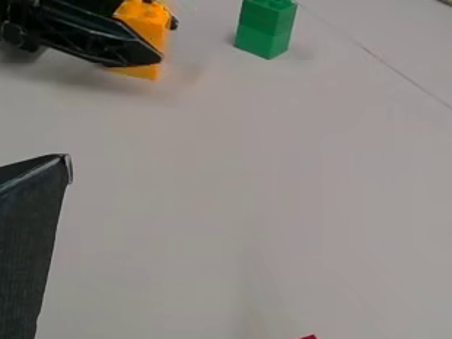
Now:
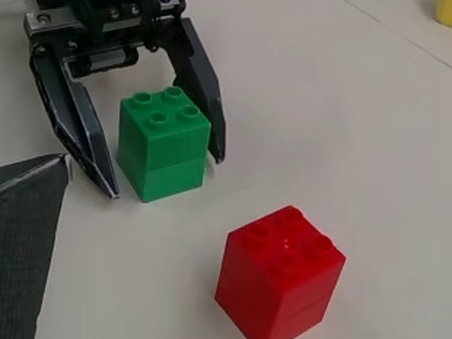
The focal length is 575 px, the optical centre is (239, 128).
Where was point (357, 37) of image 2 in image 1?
[429, 125]
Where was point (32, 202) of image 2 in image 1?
on the gripper
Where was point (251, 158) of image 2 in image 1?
[279, 259]
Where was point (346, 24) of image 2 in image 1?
[416, 110]
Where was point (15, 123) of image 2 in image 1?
out of view
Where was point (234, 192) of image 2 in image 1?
[248, 302]
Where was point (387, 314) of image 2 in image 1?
out of view
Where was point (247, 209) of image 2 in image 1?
[261, 329]
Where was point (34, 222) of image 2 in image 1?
on the gripper
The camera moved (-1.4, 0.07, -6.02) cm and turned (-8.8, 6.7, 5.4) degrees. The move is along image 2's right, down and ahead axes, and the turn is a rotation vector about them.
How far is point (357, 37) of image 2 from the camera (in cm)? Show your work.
Same point in image 1: (429, 125)
Lens distortion: small
Corrected for the turn = (429, 125) rotated by (8.8, -6.7, -5.4) degrees = (354, 23)
Shift in y = 23 - 37 = -14 px
Pixels from centre = 23 - 128 = -105 px
Depth = (focal length * move down - pixels from centre * move ahead) / shift = (575 * 0.07 - (-105) * (-6.02)) / (-14) = (40.25 - 632.1) / (-14) = -591.85 / (-14) = 42.3 cm
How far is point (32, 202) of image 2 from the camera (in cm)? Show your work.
Same point in image 1: it moves with the camera, so can't triangulate
Depth by eye ~ 8.3 cm
